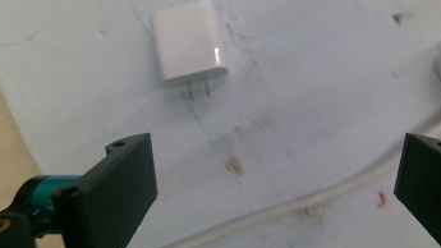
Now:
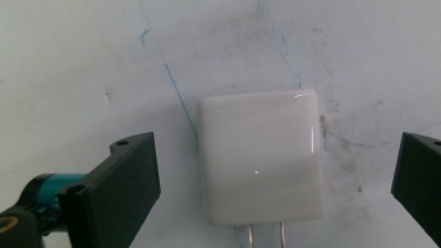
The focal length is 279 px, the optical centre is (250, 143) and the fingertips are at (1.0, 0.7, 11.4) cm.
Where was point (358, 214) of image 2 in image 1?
[256, 77]
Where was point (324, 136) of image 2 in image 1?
[230, 35]
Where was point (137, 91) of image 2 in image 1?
[118, 26]
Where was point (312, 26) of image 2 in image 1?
out of view
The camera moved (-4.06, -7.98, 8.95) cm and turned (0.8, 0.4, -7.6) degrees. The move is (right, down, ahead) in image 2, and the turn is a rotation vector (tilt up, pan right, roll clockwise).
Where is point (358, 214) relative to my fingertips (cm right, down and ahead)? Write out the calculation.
In image 1: (256, 77)
Lens distortion: small
With the camera's turn undone = (256, 77) rotated by (-0.8, -0.4, 7.6) degrees = (262, 82)
Parallax in y = 82 - 214 = -132 px
Pixels from centre = 82 - 143 = -61 px
Depth = (focal length * move down - pixels from centre * move ahead) / parallax = (279 * (-7.98) - (-61) * 8.95) / (-132) = (-2226.42 - (-545.95)) / (-132) = -1680.47 / (-132) = 12.7 cm
Right of the camera = (x - centre x) * depth / focal length = (358 - 250) * 12.7 / 279 = 4.9 cm
Down from the camera = (y - centre y) * depth / focal length = (214 - 143) * 12.7 / 279 = 3.2 cm
From the fingertips = (right, down, depth) - fingertips = (4.9, 3.2, 12.7) - (1.0, 0.7, 11.4) = (3.9, 2.5, 1.3) cm
If I closed now, would that point be between the fingertips? no
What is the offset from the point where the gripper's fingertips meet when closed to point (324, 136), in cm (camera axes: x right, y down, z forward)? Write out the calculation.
In image 1: (230, 35)
Lens distortion: small
With the camera's turn undone = (230, 35) rotated by (-0.8, -0.4, 7.6) degrees = (242, 38)
Parallax in y = 38 - 136 = -98 px
Pixels from centre = 38 - 143 = -105 px
Depth = (focal length * move down - pixels from centre * move ahead) / parallax = (279 * (-7.98) - (-105) * 8.95) / (-98) = (-2226.42 - (-939.75)) / (-98) = -1286.67 / (-98) = 13.1 cm
Right of the camera = (x - centre x) * depth / focal length = (324 - 250) * 13.1 / 279 = 3.5 cm
Down from the camera = (y - centre y) * depth / focal length = (136 - 143) * 13.1 / 279 = -0.3 cm
From the fingertips = (right, down, depth) - fingertips = (3.5, -0.3, 13.1) - (1.0, 0.7, 11.4) = (2.5, -1.0, 1.7) cm
If I closed now, would that point be between the fingertips? no
